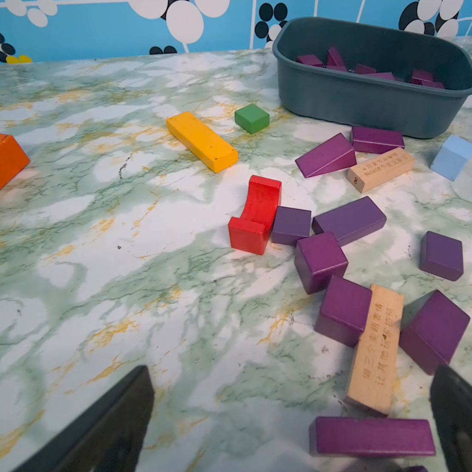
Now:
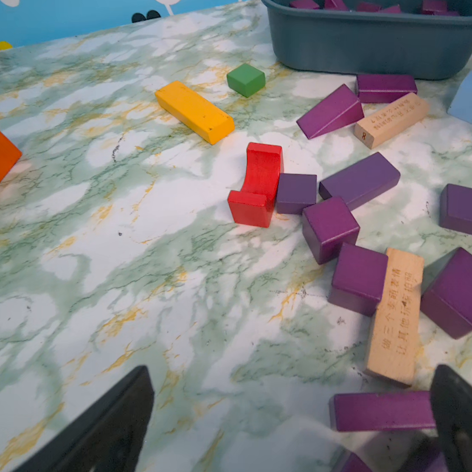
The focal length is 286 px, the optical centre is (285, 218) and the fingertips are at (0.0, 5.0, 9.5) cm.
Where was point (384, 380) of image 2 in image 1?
[362, 410]
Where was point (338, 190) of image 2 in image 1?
[329, 226]
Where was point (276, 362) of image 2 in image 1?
[260, 384]
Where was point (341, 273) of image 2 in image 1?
[328, 302]
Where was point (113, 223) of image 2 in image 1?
[113, 236]
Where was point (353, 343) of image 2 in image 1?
[335, 372]
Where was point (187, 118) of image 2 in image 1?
[194, 146]
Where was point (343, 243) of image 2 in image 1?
[332, 276]
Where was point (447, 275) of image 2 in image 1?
[424, 314]
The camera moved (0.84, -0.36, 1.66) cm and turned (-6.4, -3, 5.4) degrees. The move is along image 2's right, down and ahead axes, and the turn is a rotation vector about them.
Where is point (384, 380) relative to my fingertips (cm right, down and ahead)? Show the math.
Match in image 1: (362, 410)
Lens distortion: small, but non-square pixels can throw off triangulation
Estimated depth: about 16.5 cm
Right of the camera: about 5.7 cm
Down from the camera: about 8.8 cm
From the fingertips = (right, down, depth) - fingertips = (5.7, 8.8, 16.5) - (0.0, 5.0, 9.5) = (5.7, 3.8, 7.0) cm
Between the fingers? no
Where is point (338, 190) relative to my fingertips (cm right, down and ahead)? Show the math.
Match in image 1: (329, 226)
Lens distortion: small
With the camera's turn undone = (329, 226) rotated by (6.4, 3, -5.4) degrees = (344, 189)
Shift in x = 344 - 338 = 6 px, too small to triangulate
Estimated depth: about 22.5 cm
Right of the camera = (x - centre x) * depth / focal length = (338 - 285) * 22.5 / 286 = 4.2 cm
Down from the camera = (y - centre y) * depth / focal length = (190 - 218) * 22.5 / 286 = -2.2 cm
From the fingertips = (right, down, depth) - fingertips = (4.2, -2.2, 22.5) - (0.0, 5.0, 9.5) = (4.2, -7.2, 13.0) cm
Between the fingers? no
